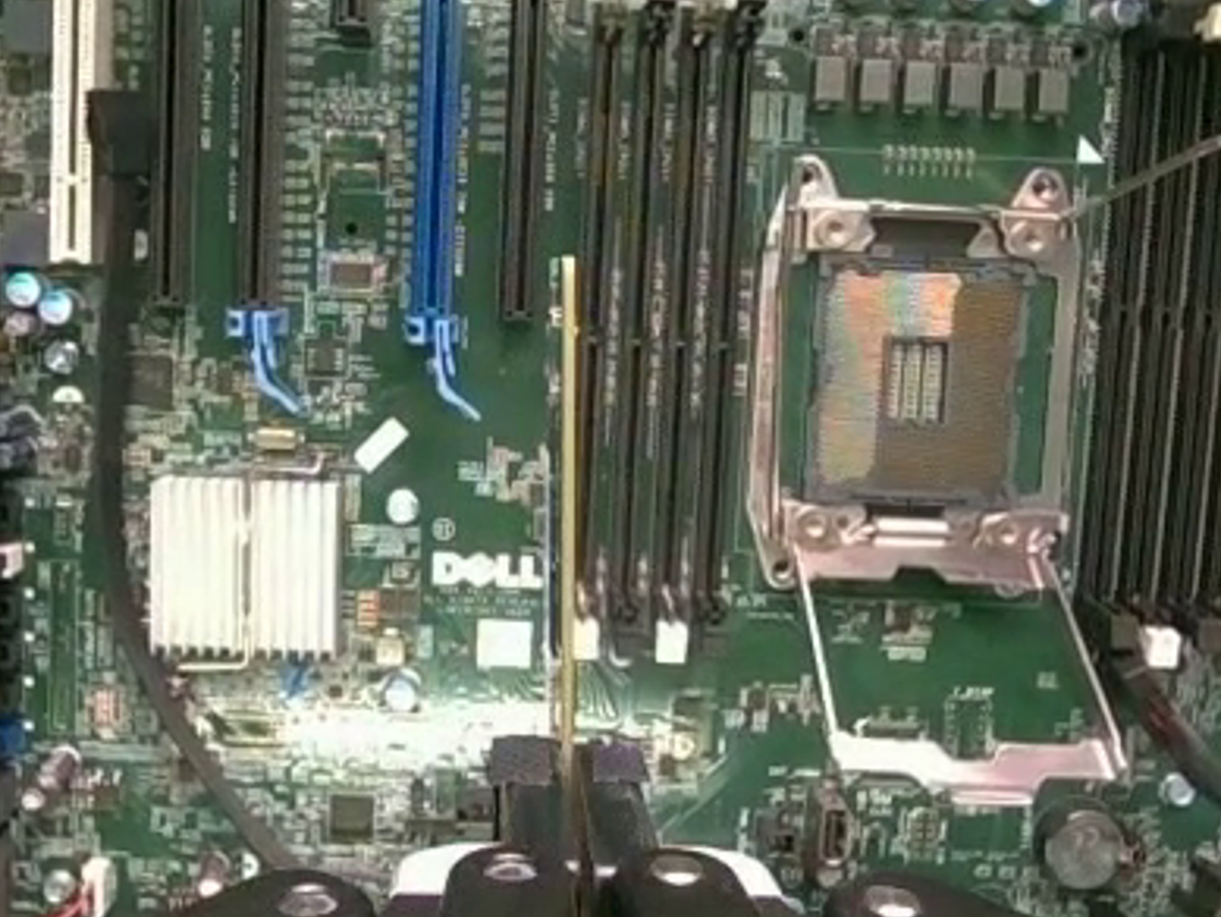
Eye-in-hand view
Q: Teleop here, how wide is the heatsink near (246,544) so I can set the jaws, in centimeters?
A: That'd be about 4.4 centimeters.
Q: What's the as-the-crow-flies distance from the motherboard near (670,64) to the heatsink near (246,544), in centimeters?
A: It's about 14.9 centimeters.
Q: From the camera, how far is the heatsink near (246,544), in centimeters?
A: About 29.2 centimeters.
